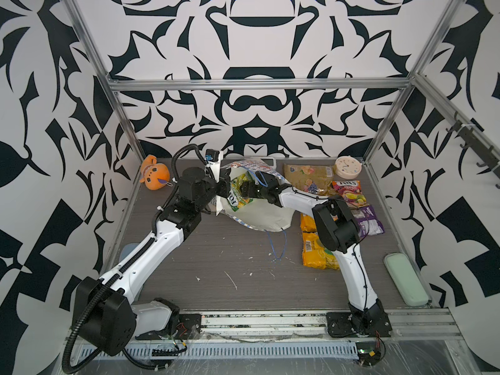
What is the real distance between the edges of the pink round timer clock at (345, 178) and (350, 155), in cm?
13.4
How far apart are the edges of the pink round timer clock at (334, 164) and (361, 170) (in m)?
0.129
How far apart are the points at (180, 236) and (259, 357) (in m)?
0.469
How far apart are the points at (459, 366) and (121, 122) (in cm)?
149.0
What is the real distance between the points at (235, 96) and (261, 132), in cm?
22.5
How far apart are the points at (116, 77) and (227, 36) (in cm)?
47.3
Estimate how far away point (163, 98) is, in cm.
102.1
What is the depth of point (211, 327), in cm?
76.4
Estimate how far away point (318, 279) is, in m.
0.849
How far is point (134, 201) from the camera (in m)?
1.108
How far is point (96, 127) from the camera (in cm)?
91.0
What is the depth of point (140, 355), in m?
0.711
